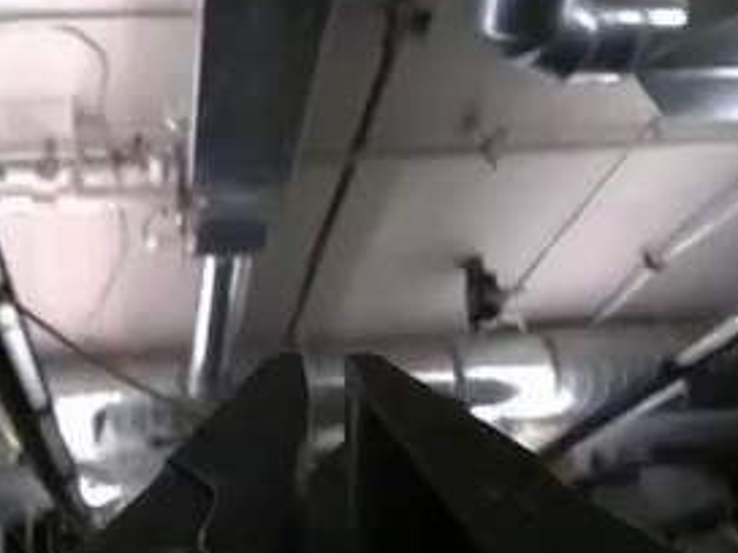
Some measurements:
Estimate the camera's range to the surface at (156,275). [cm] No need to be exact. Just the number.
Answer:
357
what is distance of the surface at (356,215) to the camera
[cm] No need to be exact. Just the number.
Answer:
362
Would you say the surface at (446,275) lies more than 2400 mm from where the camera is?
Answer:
Yes
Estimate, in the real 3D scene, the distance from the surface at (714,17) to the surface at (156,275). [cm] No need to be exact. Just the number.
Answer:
220
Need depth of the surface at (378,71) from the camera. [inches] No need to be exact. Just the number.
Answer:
114
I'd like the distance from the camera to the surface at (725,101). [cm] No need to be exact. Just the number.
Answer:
293
